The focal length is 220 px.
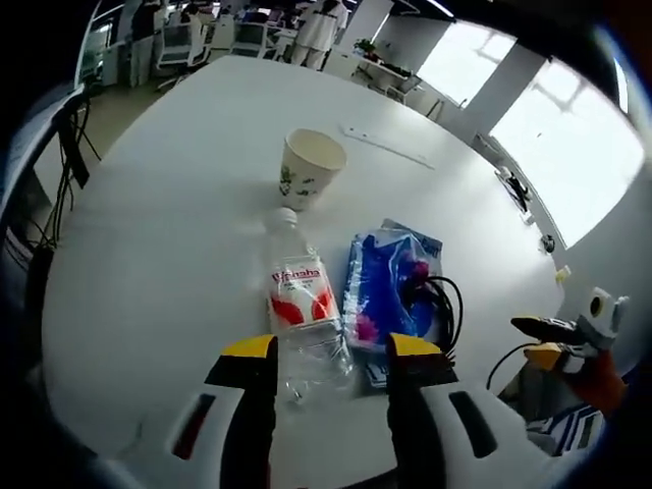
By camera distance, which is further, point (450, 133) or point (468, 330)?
point (450, 133)

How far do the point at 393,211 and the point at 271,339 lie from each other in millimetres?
288

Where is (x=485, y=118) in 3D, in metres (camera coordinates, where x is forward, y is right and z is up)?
(1.984, 2.075, 1.680)

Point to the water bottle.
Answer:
(302, 318)

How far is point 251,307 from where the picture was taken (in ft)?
0.60

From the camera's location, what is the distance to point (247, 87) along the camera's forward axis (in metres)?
0.41

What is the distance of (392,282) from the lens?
0.698 ft

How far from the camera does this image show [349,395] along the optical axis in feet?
0.55

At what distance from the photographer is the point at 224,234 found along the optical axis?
0.21m

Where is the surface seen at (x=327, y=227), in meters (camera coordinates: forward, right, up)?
(0.265, -0.006, 0.019)

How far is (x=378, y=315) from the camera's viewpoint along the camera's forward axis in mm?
201

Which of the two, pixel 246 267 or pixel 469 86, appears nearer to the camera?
pixel 246 267

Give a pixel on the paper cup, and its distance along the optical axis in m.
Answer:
(310, 168), 0.200 m

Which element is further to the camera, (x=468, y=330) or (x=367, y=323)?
(x=468, y=330)

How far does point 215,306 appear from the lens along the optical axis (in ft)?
0.55

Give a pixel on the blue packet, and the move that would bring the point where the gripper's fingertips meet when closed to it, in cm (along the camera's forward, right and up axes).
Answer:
(382, 290), offset (9.0, 5.5, 0.1)

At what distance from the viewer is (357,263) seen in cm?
22.6

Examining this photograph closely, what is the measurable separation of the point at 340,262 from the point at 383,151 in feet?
1.07

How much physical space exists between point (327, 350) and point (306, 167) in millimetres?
165

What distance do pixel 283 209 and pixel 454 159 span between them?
30.83 inches
